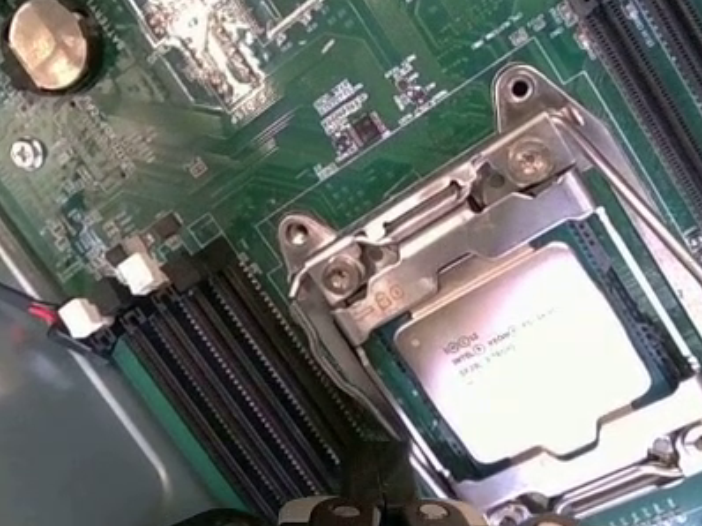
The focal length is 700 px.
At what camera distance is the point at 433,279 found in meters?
0.148

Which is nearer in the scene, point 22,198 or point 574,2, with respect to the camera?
point 574,2

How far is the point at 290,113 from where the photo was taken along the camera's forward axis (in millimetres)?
153

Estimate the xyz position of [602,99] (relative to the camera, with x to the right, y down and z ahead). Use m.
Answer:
(0.049, -0.032, 0.138)

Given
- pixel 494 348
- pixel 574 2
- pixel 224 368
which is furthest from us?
pixel 224 368

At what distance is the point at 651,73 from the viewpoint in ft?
0.437

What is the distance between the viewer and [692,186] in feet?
0.450

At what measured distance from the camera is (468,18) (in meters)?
0.140

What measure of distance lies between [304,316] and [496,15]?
0.076m

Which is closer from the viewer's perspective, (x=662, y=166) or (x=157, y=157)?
(x=662, y=166)

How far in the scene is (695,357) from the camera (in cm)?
14.7

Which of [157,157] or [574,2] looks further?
[157,157]

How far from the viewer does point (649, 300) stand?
144mm

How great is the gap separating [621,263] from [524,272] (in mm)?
19

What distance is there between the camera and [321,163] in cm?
15.4

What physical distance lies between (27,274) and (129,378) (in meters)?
0.037

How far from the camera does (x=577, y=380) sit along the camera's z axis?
0.148 metres

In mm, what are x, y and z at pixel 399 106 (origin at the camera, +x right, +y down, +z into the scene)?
(10, -33, 148)

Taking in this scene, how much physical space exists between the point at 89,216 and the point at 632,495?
0.143 meters

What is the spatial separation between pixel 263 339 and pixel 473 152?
6.6 cm

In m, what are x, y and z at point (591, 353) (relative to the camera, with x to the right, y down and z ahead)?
(0.050, 0.019, 0.146)

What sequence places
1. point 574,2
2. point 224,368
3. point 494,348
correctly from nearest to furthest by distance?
1. point 574,2
2. point 494,348
3. point 224,368

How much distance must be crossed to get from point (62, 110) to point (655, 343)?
14.3cm
